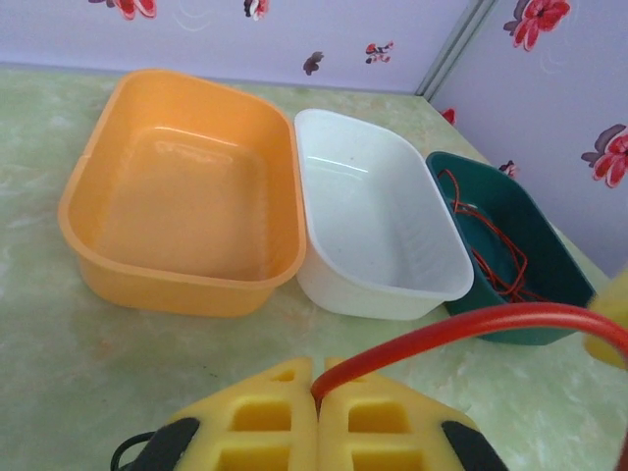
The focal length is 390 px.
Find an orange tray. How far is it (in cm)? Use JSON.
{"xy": [182, 220], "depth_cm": 34.2}
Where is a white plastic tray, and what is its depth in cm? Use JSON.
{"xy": [387, 257], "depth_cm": 41.5}
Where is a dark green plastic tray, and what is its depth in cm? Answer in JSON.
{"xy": [554, 277], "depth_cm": 44.6}
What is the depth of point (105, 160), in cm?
30.5
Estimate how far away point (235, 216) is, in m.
0.37
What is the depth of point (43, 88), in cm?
38.7
